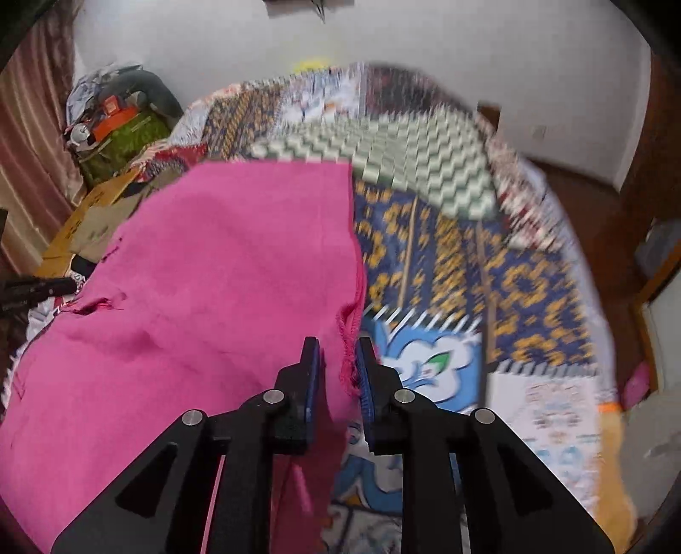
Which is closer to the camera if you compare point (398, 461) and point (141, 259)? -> Point (398, 461)
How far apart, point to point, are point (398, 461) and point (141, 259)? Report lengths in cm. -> Approximately 25.7 centimetres
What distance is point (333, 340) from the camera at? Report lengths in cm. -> Approximately 14.0 centimetres
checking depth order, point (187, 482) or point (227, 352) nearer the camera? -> Point (187, 482)
